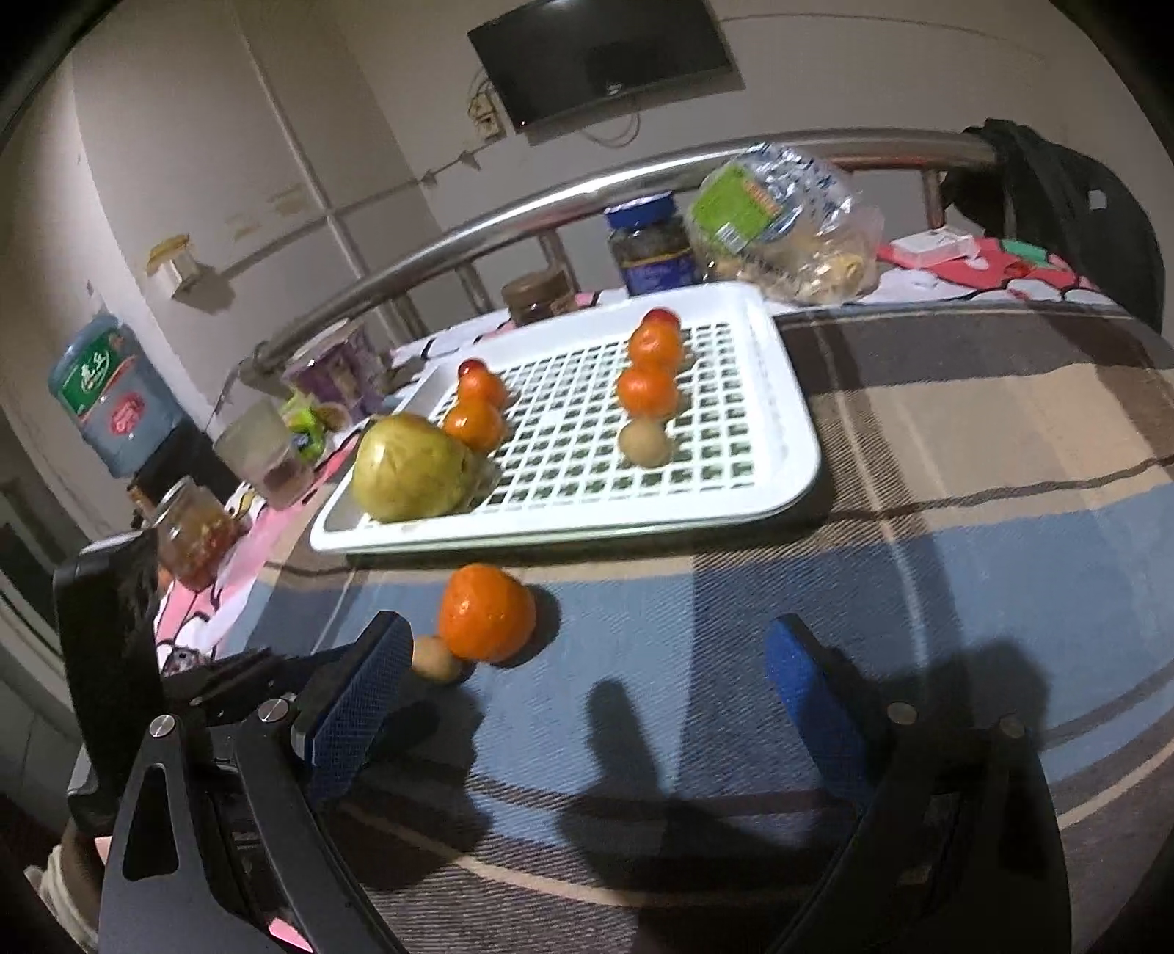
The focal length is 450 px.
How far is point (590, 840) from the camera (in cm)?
12.4
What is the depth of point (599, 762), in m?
0.147
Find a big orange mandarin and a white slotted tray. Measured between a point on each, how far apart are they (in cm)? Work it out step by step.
Big orange mandarin: at (486, 617), depth ~ 17.6 cm
White slotted tray: at (743, 461), depth ~ 21.9 cm
Gap in the image plane ~ 13.8 cm
Depth gap = 21.9 - 17.6 = 4.3 cm
Straight-line distance = sqrt(gap in the image plane**2 + depth gap**2) = sqrt(13.8**2 + 4.3**2) = 14.5 cm
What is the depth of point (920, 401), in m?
0.211
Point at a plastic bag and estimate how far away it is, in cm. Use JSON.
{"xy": [776, 220], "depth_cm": 30.9}
